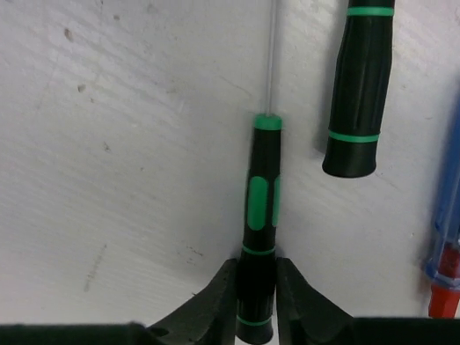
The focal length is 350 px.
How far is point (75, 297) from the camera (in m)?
0.153
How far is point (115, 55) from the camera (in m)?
0.105
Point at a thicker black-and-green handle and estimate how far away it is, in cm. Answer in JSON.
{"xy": [360, 87], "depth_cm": 10.1}
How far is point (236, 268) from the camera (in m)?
0.138
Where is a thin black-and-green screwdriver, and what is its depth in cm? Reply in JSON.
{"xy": [259, 220], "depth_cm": 12.5}
